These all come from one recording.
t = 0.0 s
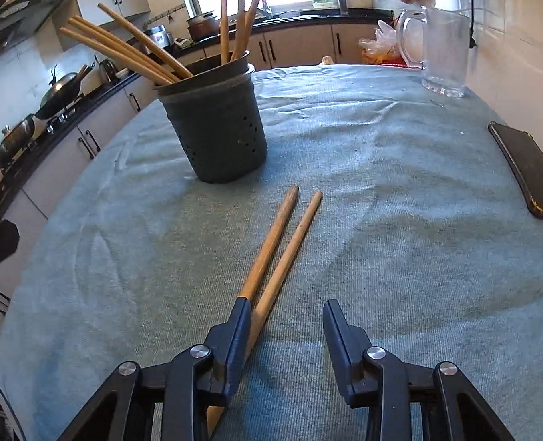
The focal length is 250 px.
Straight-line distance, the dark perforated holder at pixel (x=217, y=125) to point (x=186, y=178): 8.1 cm.
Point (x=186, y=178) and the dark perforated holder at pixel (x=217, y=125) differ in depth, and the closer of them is the dark perforated holder at pixel (x=217, y=125).
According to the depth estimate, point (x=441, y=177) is 17.0 cm from the camera.
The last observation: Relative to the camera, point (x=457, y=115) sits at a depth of 23.3 cm.
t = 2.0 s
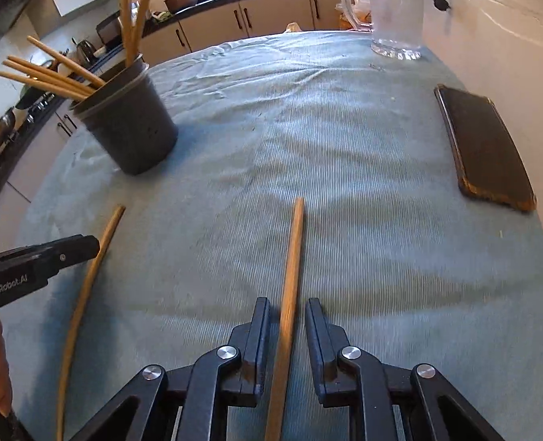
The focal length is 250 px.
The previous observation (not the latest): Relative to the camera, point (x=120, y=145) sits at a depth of 37.0 cm.
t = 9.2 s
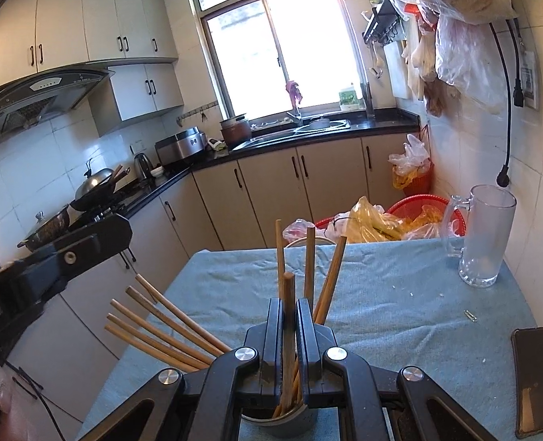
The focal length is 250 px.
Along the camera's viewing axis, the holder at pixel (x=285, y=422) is 15.6 cm out.
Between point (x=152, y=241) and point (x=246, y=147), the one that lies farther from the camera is point (x=246, y=147).
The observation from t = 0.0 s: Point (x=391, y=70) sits 36.9 cm from the camera.
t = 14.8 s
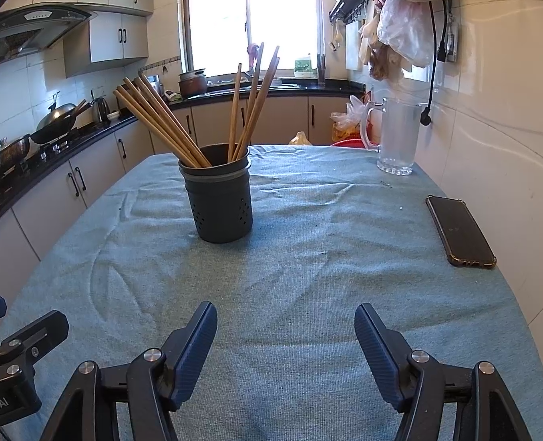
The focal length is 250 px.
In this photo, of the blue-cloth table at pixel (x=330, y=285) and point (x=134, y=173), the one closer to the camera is the blue-cloth table at pixel (x=330, y=285).
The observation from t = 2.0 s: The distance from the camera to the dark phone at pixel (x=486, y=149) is 14.3 cm.
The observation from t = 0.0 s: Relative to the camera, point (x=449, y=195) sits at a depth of 15.6 cm.
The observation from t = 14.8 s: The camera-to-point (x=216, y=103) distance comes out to 138.6 cm.
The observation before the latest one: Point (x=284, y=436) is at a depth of 19.1 cm.
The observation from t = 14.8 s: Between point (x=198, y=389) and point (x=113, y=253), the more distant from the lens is point (x=113, y=253).
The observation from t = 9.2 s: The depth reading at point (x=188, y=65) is 170.8 cm.
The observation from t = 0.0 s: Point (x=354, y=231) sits 15.4 cm from the camera.
